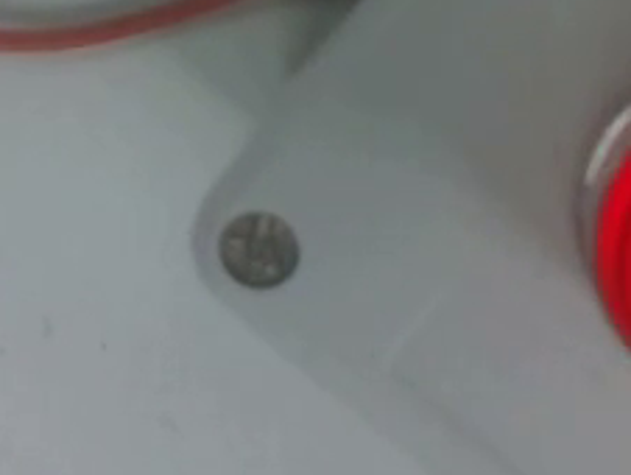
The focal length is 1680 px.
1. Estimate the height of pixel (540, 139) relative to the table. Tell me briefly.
It's 7.0 cm up.
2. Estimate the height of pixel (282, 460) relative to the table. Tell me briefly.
Its height is 0.0 cm.
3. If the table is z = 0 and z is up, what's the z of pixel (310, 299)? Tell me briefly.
Its height is 6.9 cm.
